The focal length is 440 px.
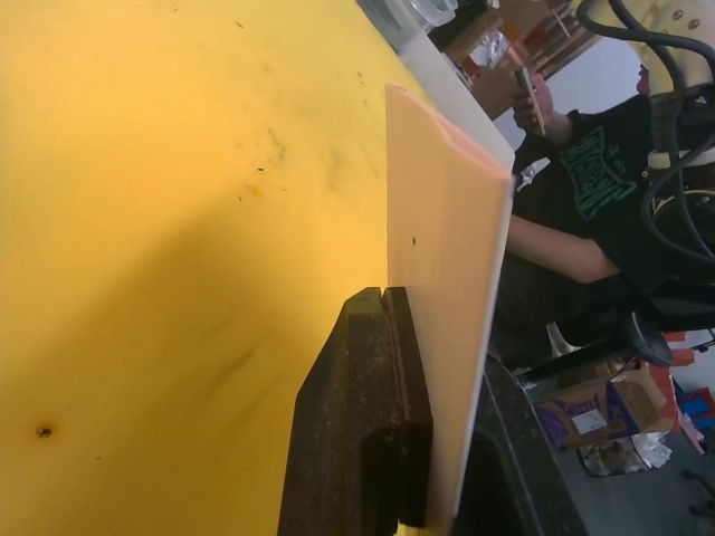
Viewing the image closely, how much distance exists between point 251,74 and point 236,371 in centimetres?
13.7

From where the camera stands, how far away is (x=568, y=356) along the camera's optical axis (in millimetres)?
987

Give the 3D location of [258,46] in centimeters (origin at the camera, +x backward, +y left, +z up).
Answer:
(-20.8, 4.9, 10.7)

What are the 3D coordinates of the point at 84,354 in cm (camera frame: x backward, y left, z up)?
(-9.2, 5.8, -1.7)

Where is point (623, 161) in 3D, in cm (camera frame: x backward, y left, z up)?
(-89.3, -53.8, 22.5)

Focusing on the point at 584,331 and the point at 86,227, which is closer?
the point at 86,227

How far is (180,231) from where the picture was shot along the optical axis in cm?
12.4

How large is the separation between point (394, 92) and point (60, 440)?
0.09 m

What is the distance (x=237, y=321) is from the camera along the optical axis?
12.3 centimetres

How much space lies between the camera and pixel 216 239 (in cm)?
13.2

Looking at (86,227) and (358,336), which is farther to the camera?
(86,227)

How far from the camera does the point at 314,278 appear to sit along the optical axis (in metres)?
0.16

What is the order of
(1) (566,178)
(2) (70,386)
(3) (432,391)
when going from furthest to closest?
1. (1) (566,178)
2. (2) (70,386)
3. (3) (432,391)

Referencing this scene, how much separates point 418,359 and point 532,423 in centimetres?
1.9

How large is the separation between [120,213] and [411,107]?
0.265 feet

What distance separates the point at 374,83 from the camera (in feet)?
0.98

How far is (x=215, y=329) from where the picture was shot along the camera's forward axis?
4.59 inches

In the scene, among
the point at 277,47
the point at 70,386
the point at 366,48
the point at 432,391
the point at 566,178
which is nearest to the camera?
the point at 432,391

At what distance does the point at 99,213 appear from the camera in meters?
0.11

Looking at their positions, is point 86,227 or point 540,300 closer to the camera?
point 86,227

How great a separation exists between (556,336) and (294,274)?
42.61 inches

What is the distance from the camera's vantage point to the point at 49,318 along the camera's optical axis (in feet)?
0.30

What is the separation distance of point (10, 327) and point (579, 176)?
1055 millimetres
